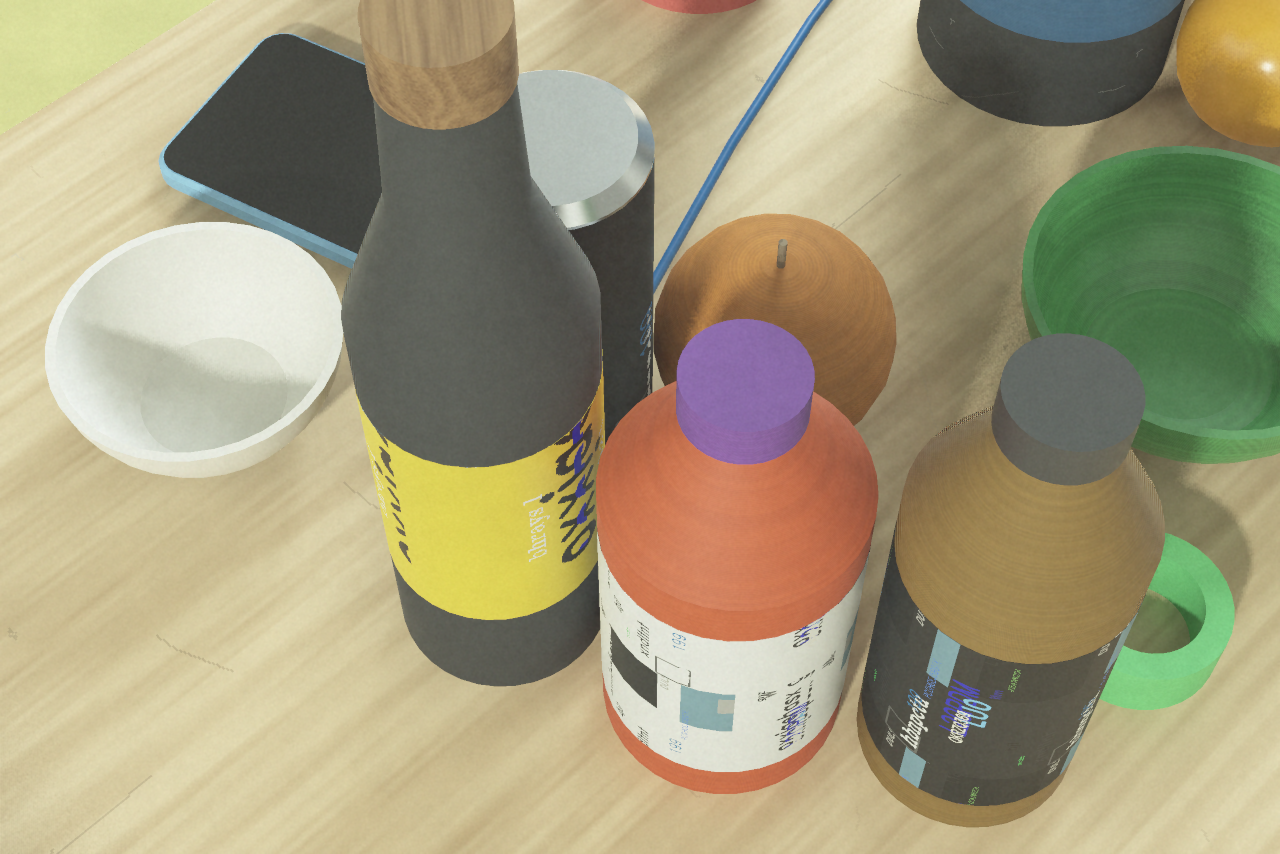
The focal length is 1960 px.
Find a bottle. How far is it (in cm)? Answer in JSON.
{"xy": [731, 563], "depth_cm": 44.1}
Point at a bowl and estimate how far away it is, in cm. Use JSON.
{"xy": [1172, 291], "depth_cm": 62.2}
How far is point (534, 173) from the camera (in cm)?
48.0
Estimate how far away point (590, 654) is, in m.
0.556
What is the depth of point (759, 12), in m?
0.697
